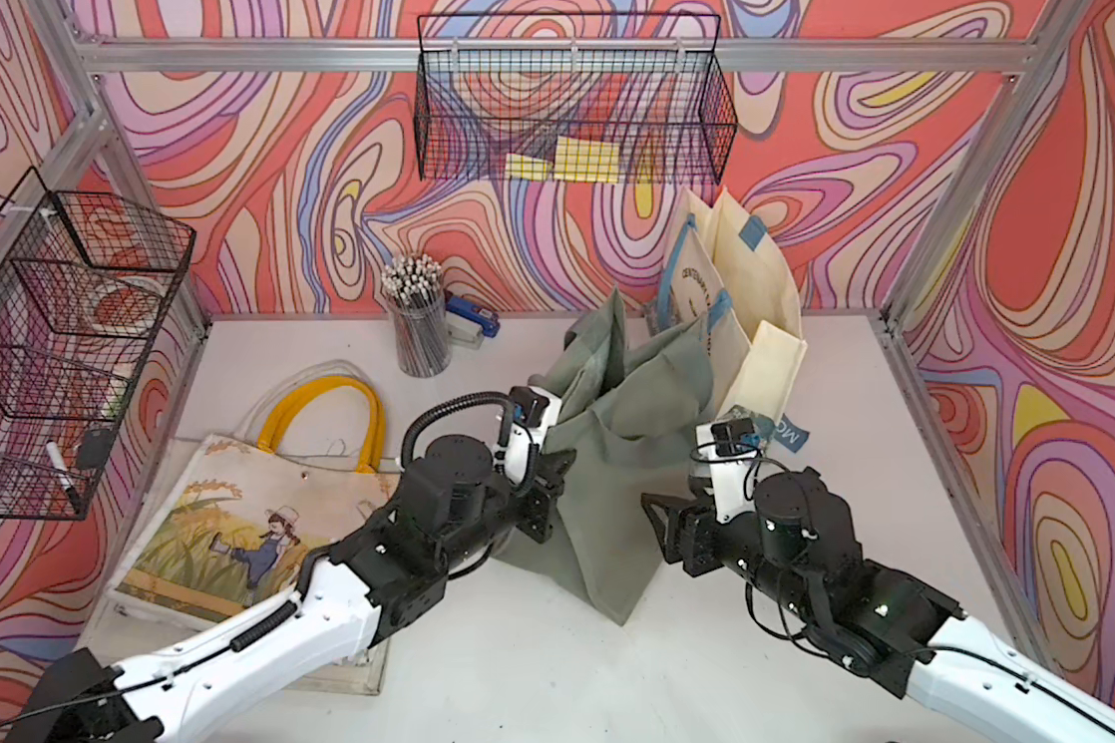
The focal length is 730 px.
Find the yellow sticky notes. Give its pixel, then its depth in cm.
(572, 159), 93.4 cm
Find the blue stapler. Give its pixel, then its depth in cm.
(486, 321), 118.9 cm
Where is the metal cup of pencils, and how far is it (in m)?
(414, 285), 1.014 m
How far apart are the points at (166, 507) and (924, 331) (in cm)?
117.6
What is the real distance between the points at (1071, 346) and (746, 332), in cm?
38.9
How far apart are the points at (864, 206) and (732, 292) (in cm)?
24.9
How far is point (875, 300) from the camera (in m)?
1.271
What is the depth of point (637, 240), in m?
1.170
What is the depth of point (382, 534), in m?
0.624
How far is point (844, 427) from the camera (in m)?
1.084
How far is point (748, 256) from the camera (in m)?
1.051
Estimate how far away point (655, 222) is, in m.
1.142
